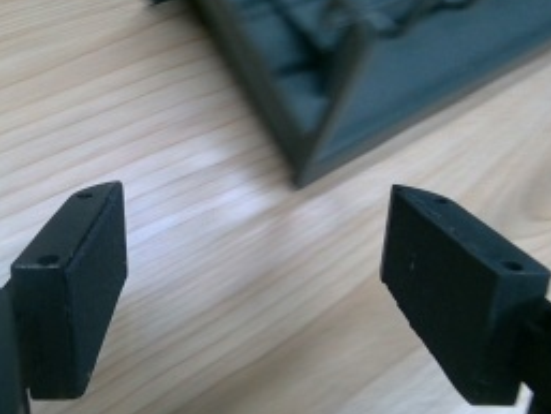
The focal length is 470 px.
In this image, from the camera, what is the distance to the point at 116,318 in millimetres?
113

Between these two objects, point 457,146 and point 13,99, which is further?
point 457,146

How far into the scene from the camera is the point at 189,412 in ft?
0.35

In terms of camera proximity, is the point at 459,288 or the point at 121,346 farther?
the point at 121,346

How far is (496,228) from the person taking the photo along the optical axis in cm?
15.9

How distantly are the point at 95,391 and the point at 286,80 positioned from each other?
0.09 meters

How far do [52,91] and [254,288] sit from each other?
8.9 centimetres

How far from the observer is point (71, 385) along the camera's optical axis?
6.8 cm

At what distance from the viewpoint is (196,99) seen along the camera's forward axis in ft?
0.50

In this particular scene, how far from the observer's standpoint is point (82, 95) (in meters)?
0.14

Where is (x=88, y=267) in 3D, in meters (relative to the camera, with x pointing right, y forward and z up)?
(-0.030, 0.073, -0.010)

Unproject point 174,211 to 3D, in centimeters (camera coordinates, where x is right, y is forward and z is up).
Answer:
(-2.9, 13.1, -0.1)

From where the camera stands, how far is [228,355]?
0.12 meters

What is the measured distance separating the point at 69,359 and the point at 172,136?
3.51 inches

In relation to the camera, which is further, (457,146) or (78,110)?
(457,146)

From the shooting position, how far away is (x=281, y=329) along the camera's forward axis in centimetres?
12.4

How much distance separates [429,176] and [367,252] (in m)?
0.04
